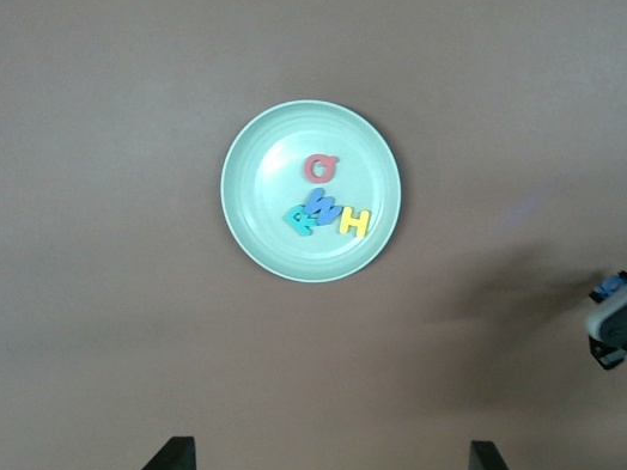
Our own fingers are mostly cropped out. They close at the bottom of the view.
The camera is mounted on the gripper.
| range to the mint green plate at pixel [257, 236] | 54.4 cm. |
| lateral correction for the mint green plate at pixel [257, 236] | Left by 11.3 cm. |
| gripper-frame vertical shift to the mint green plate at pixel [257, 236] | Up by 9.0 cm. |
